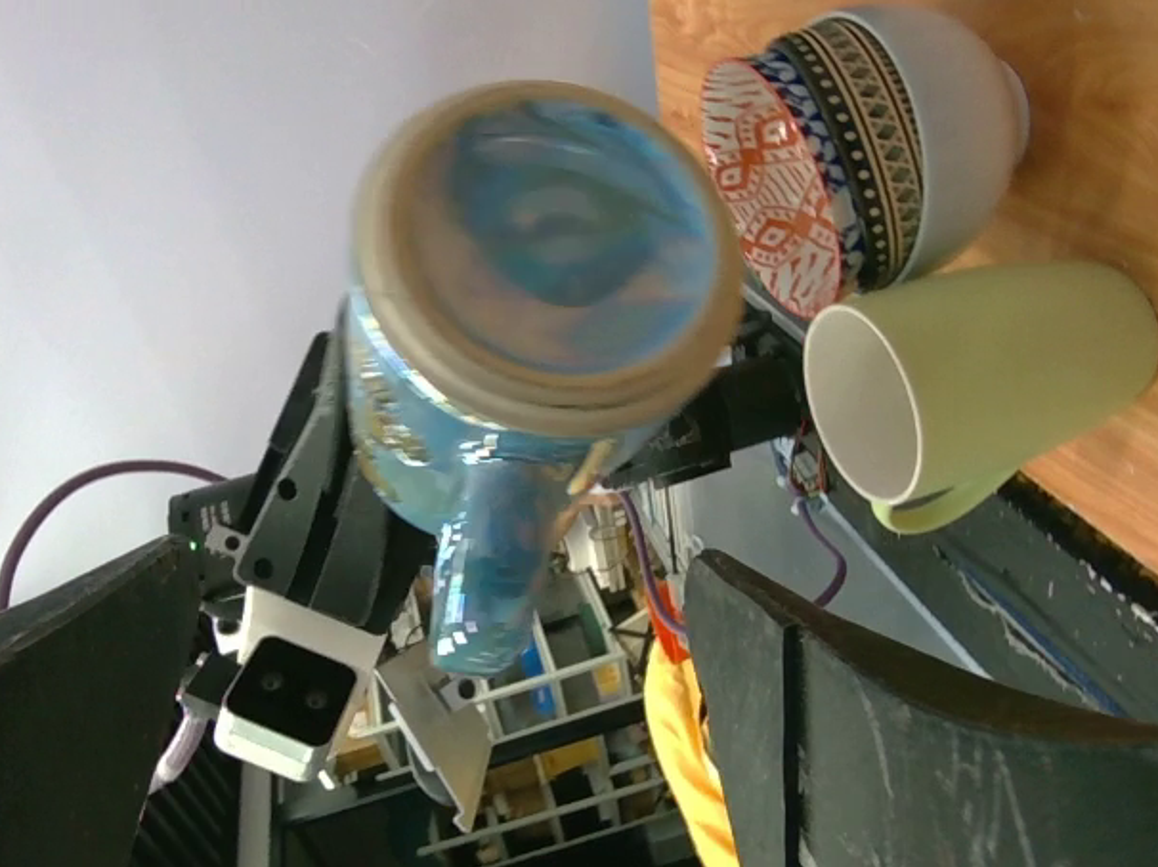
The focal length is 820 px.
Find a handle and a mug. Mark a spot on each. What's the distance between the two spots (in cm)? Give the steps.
Handle: at (499, 535), depth: about 16.9 cm
Mug: at (971, 363), depth: about 28.2 cm
Gap across the image: about 17.4 cm
Depth gap = 28.2 - 16.9 = 11.3 cm
Distance = sqrt(gap across the image^2 + depth gap^2) = sqrt(17.4^2 + 11.3^2) = 20.7 cm
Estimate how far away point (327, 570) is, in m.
0.298
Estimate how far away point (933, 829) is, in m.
0.067
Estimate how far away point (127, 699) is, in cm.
11.8
